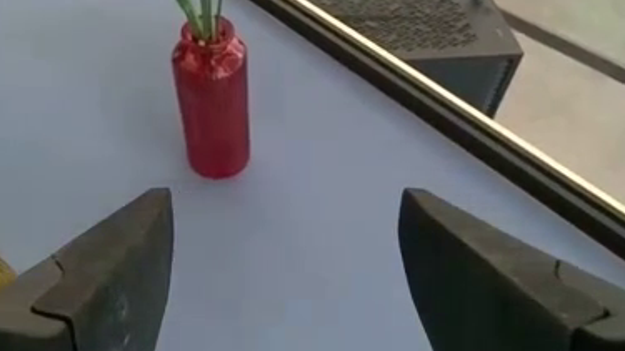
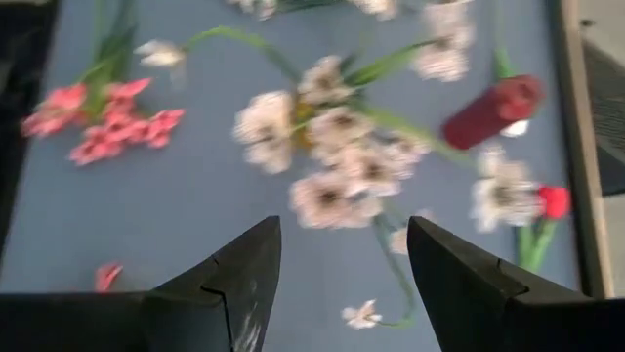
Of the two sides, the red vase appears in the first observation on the left.
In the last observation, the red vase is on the right.
